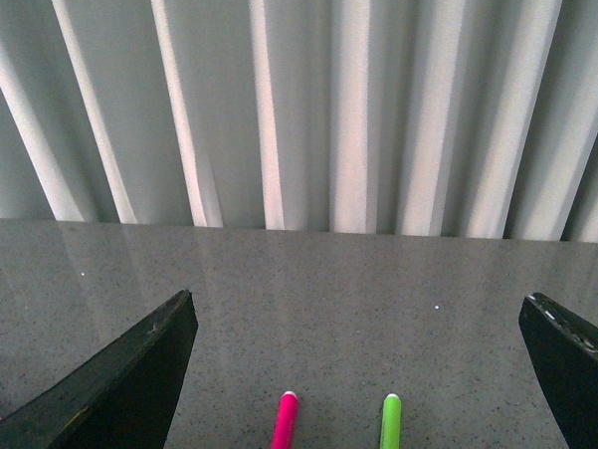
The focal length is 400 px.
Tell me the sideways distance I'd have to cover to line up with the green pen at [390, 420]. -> Right: 5.5 centimetres.
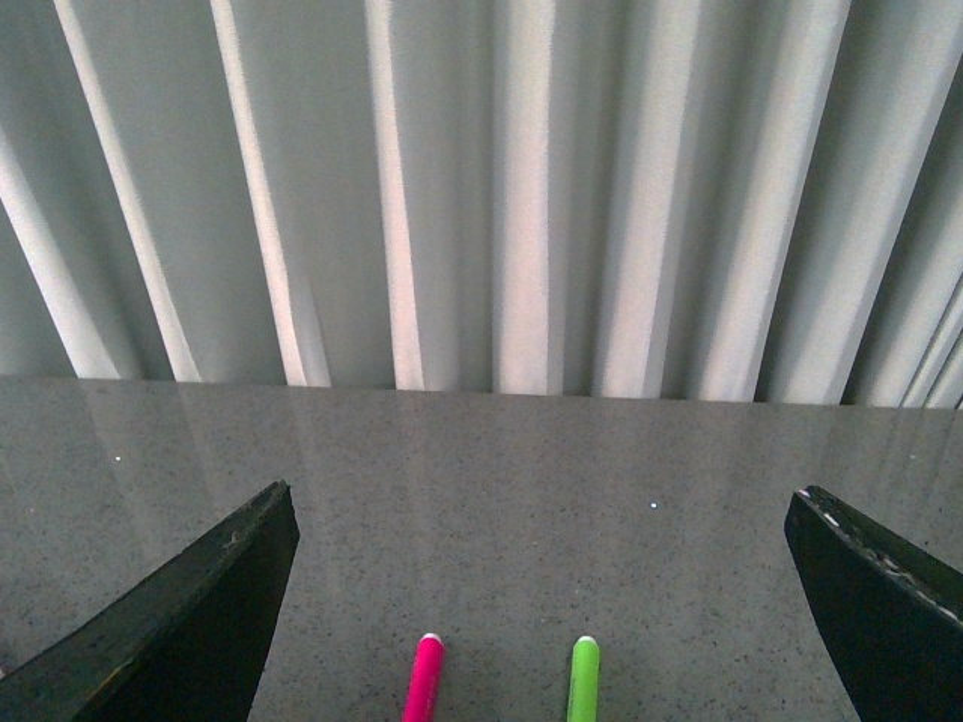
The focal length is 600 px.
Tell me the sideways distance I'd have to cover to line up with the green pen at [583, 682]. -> Right: 5.1 centimetres.
